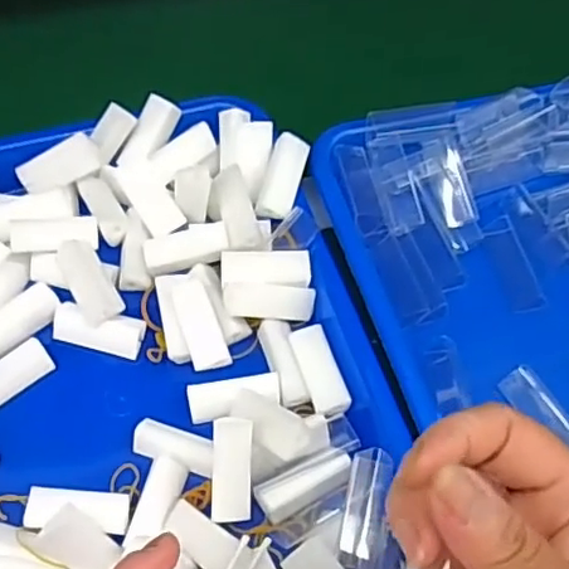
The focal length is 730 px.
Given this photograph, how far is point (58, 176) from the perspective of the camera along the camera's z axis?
0.400 meters

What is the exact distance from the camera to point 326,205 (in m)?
0.412

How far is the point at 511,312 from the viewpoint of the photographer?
0.407 metres

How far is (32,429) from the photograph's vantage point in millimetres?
351

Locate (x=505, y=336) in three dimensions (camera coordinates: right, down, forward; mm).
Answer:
(119, 29, 402)

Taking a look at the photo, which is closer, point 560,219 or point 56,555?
point 56,555

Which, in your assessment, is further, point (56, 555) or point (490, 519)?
point (56, 555)

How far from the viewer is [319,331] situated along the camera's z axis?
0.374m

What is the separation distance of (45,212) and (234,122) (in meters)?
0.118

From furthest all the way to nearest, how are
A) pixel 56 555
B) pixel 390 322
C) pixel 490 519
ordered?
1. pixel 390 322
2. pixel 56 555
3. pixel 490 519

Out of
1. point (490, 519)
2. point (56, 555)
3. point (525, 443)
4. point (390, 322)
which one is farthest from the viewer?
point (390, 322)

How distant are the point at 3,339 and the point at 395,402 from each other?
7.91 inches

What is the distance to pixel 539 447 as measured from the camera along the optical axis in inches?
8.71

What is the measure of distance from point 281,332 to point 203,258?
5.9cm

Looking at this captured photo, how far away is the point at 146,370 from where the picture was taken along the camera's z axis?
1.221ft

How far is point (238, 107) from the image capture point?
0.436 meters

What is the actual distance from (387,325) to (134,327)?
0.129 m

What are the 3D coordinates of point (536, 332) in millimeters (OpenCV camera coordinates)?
(137, 27, 404)

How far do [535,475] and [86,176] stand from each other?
29.7 cm

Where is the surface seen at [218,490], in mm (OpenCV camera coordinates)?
(-29, 92, 318)

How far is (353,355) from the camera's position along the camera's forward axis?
1.190 feet

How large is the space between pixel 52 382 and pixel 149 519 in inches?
3.62

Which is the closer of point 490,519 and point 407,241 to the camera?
point 490,519
